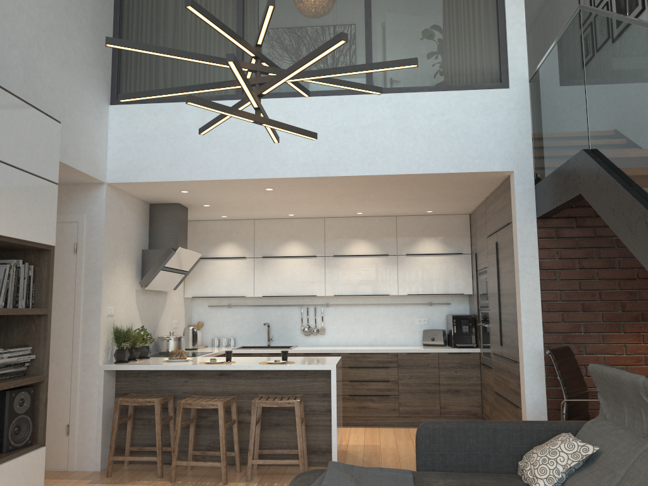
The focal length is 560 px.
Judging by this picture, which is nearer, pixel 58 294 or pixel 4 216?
pixel 4 216

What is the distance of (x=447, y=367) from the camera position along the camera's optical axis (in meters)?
6.19

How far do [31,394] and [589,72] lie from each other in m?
3.87

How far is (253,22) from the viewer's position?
4972 millimetres

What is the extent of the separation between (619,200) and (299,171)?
251 cm

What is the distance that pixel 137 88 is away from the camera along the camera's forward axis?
4.99m

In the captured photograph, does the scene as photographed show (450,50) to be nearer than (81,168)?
No

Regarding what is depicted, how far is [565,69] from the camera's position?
391 cm

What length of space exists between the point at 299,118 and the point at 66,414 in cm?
314

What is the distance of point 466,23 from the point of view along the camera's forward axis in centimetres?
481

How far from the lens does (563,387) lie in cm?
390

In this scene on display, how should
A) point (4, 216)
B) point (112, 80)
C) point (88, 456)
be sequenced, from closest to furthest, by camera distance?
point (4, 216) < point (88, 456) < point (112, 80)

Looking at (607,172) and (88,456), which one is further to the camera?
(88,456)

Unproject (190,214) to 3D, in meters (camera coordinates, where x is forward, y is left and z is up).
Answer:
(6.46, 1.54, 0.33)

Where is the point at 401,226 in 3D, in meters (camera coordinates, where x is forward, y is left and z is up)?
(6.69, -0.92, 0.20)

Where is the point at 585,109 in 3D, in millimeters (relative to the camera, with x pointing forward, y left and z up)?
(3558, -1659, 848)

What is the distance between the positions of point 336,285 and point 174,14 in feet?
11.1

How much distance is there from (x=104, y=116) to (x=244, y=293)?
2.72 meters

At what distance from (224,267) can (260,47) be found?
4886mm

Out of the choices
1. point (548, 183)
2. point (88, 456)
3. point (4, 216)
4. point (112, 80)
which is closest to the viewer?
point (4, 216)

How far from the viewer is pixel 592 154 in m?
3.41

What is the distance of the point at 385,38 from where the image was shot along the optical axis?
4.85 m

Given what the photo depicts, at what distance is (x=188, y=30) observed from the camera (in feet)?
16.5
